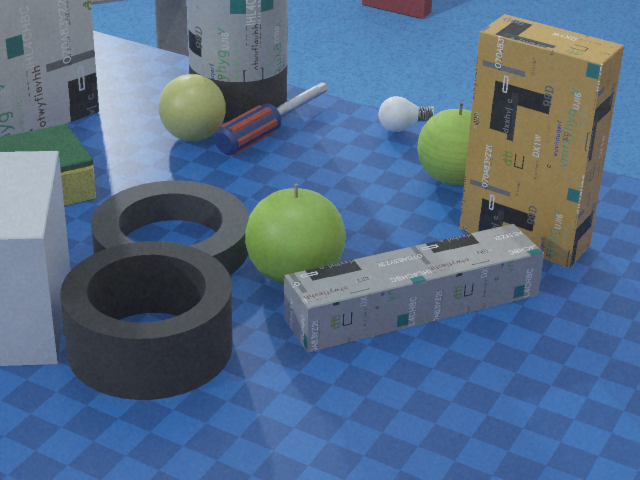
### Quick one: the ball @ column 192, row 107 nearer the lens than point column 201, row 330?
no

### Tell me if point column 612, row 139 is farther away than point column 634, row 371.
yes

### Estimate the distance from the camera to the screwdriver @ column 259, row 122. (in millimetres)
1051

